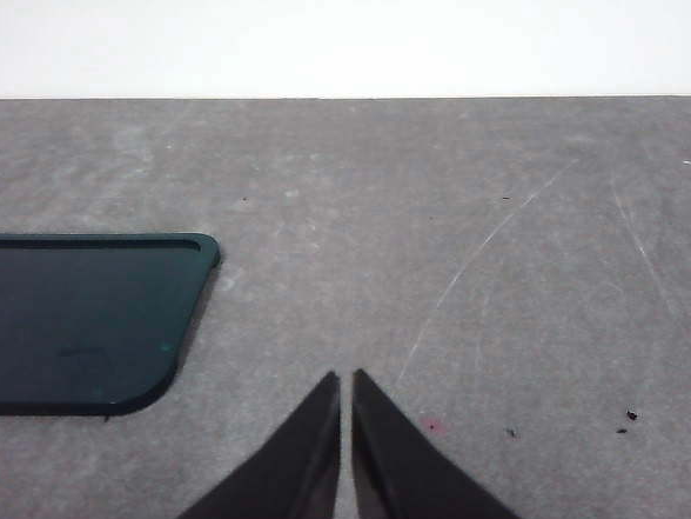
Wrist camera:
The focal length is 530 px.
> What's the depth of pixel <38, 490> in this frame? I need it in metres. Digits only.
0.227
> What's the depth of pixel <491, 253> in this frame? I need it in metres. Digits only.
0.381
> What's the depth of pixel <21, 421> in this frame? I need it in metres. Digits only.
0.257
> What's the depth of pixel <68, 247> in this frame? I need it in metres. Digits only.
0.384
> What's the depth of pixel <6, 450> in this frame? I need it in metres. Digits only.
0.243
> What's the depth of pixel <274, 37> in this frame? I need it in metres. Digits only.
0.646
